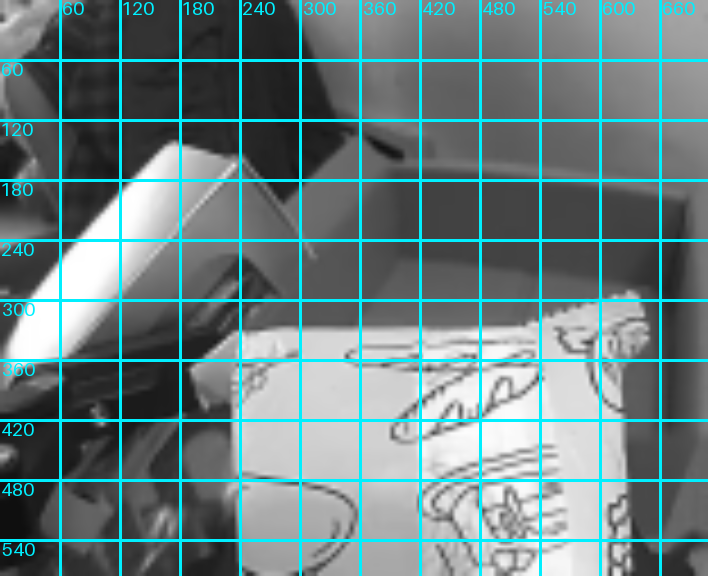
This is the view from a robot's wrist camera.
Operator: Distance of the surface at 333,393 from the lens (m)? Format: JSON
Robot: {"answer_m": 0.096}
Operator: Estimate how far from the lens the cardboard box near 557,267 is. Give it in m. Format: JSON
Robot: {"answer_m": 0.484}
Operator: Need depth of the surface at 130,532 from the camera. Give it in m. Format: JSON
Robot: {"answer_m": 0.343}
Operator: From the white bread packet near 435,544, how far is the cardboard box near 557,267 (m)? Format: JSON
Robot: {"answer_m": 0.436}
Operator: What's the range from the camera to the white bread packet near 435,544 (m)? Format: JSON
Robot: {"answer_m": 0.078}
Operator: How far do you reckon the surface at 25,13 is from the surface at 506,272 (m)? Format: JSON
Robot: {"answer_m": 1.841}
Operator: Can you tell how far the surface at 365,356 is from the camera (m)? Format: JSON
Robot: {"answer_m": 0.099}
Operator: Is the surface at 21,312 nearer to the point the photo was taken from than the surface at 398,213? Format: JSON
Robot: {"answer": true}
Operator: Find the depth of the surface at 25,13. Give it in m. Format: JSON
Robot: {"answer_m": 1.657}
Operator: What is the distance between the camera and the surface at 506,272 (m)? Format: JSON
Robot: {"answer_m": 0.501}
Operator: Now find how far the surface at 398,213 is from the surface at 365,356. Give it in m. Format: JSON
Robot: {"answer_m": 0.421}
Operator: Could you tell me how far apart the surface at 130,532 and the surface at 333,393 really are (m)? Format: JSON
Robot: {"answer_m": 0.307}
